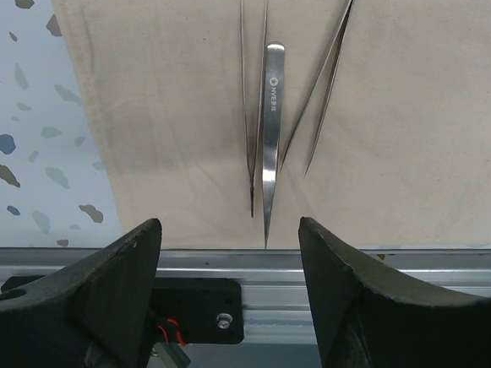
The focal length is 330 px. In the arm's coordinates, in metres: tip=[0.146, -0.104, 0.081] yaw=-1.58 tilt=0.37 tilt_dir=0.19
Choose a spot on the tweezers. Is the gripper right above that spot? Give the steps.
Tweezers: at (338, 34)
Where the gripper would land: (242, 156)
Error right in the picture ≈ 0.049 m
Error up in the picture ≈ 0.073 m
Picture right, in the arm's axes = (cos(yaw), sin(yaw)) = (cos(-1.58), sin(-1.58)) = (-0.009, -1.000)
Picture up, in the arm's axes = (-sin(yaw), cos(yaw)) = (1.000, -0.009)
Move = error right × picture right + error up × picture up = 0.049 × (-0.009, -1.000) + 0.073 × (1.000, -0.009) = (0.073, -0.050) m
New position = tip + move = (0.146, -0.104) + (0.073, -0.050) = (0.219, -0.154) m
Distance to move = √(0.073² + (-0.050)²) = 0.088 m
Lined up (within 0.02 m)? 0.088 ≥ 0.02, so no
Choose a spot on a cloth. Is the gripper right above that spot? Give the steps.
Cloth: at (413, 165)
Where the gripper would land: (242, 156)
Error right in the picture ≈ 0.107 m
Error up in the picture ≈ -0.001 m
Picture right, in the arm's axes = (cos(yaw), sin(yaw)) = (cos(-1.58), sin(-1.58)) = (-0.009, -1.000)
Picture up, in the arm's axes = (-sin(yaw), cos(yaw)) = (1.000, -0.009)
Move = error right × picture right + error up × picture up = 0.107 × (-0.009, -1.000) + (-0.001) × (1.000, -0.009) = (-0.002, -0.107) m
New position = tip + move = (0.146, -0.104) + (-0.002, -0.107) = (0.144, -0.211) m
Distance to move = √((-0.002)² + (-0.107)²) = 0.107 m
Lined up (within 0.02 m)? 0.107 ≥ 0.02, so no
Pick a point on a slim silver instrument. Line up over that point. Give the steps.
Slim silver instrument: at (274, 70)
Where the gripper would land: (242, 156)
Error right in the picture ≈ 0.017 m
Error up in the picture ≈ 0.054 m
Picture right, in the arm's axes = (cos(yaw), sin(yaw)) = (cos(-1.58), sin(-1.58)) = (-0.009, -1.000)
Picture up, in the arm's axes = (-sin(yaw), cos(yaw)) = (1.000, -0.009)
Move = error right × picture right + error up × picture up = 0.017 × (-0.009, -1.000) + 0.054 × (1.000, -0.009) = (0.054, -0.017) m
New position = tip + move = (0.146, -0.104) + (0.054, -0.017) = (0.200, -0.121) m
Distance to move = √(0.054² + (-0.017)²) = 0.057 m
Lined up before the move (within 0.02 m)? 0.057 ≥ 0.02, so no
